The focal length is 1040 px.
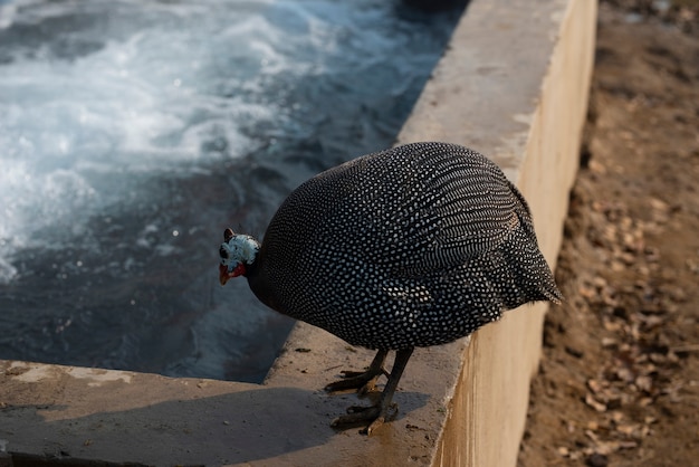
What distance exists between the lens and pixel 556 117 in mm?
5637

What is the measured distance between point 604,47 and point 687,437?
569 centimetres

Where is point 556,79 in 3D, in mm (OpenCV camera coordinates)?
(1115, -826, 5582)

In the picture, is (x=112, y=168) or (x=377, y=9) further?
(x=377, y=9)

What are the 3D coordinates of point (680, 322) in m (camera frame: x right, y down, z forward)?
(1.77, 0.47, 5.55)

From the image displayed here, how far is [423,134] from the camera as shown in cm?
448

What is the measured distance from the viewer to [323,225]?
2.92 meters

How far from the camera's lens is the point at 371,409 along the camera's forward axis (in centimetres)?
302

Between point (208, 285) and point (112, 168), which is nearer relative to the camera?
point (208, 285)

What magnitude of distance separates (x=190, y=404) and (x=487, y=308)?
3.02ft

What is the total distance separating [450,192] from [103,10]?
6187 mm

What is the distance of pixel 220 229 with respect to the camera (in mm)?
5445

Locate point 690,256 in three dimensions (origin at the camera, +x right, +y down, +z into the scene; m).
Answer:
(2.07, 0.14, 6.28)

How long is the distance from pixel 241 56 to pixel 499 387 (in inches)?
174

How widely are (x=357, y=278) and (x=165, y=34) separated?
5.62m

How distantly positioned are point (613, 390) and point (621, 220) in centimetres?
190

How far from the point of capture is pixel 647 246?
6.45 m

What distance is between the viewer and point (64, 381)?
3182mm

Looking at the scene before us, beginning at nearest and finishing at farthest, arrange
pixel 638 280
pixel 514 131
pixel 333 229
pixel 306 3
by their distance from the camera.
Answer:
pixel 333 229, pixel 514 131, pixel 638 280, pixel 306 3

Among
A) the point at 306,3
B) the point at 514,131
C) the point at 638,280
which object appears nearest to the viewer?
the point at 514,131

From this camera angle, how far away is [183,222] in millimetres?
5504

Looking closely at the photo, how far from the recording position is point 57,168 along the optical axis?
239 inches

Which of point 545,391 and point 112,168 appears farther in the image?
point 112,168
